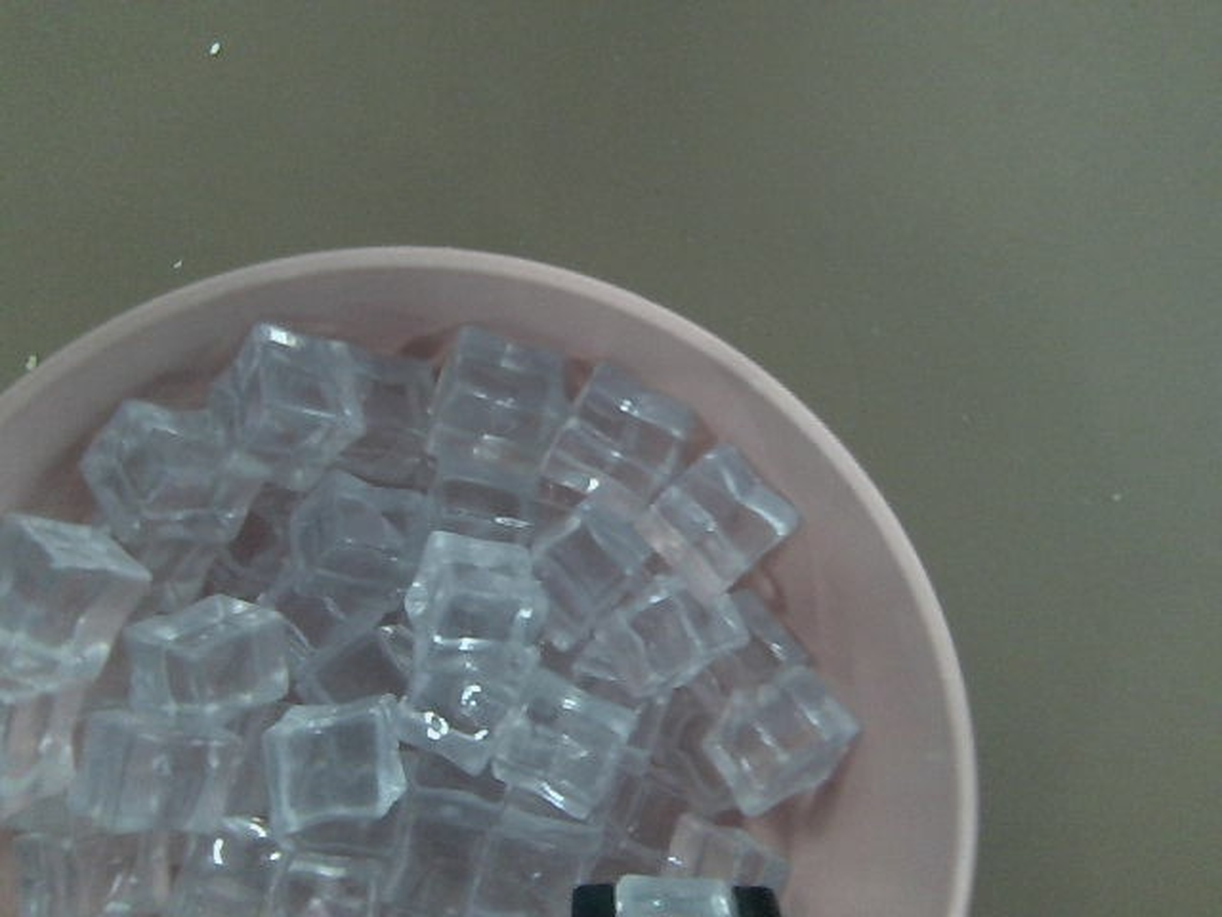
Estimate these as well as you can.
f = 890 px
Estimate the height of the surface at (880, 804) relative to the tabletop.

Approx. 7.2 centimetres

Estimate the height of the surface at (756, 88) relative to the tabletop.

Approx. 0.0 centimetres

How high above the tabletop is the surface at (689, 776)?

Approx. 4.5 centimetres

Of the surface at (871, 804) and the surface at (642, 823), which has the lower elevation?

The surface at (642, 823)

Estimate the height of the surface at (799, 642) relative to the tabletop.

Approx. 4.9 centimetres

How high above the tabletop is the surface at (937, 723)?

Approx. 9.2 centimetres

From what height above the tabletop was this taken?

Approx. 25.0 centimetres

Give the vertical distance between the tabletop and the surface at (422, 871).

Approx. 5.0 centimetres

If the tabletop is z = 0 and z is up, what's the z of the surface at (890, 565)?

Approx. 9.4 centimetres

